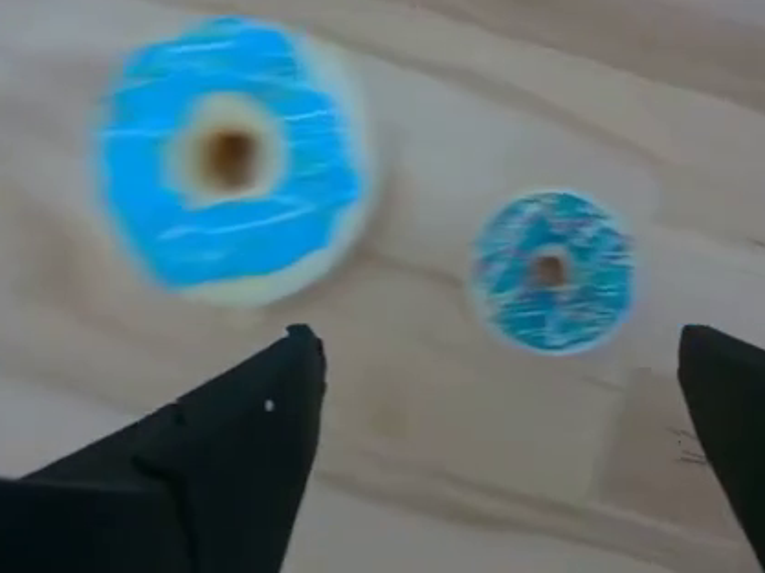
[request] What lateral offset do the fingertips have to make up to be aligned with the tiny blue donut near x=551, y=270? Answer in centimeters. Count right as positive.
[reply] +1.9
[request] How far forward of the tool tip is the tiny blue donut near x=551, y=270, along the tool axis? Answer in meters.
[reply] 0.062
